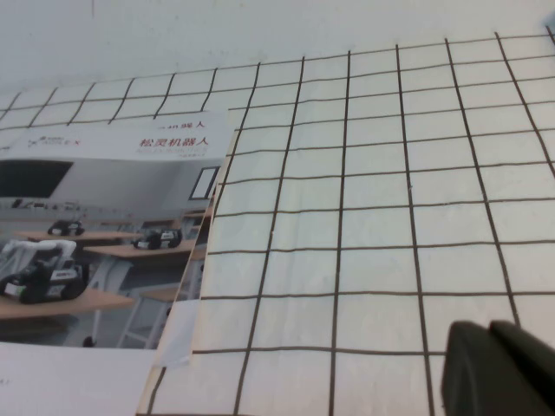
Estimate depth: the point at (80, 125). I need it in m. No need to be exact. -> Close to 0.55 m.
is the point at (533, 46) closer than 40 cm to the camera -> No
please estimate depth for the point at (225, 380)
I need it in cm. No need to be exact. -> The depth is 30 cm.
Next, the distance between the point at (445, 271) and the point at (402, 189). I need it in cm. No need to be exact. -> About 9 cm.
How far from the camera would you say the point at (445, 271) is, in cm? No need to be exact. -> 33 cm from the camera.
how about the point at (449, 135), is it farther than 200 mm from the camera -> Yes
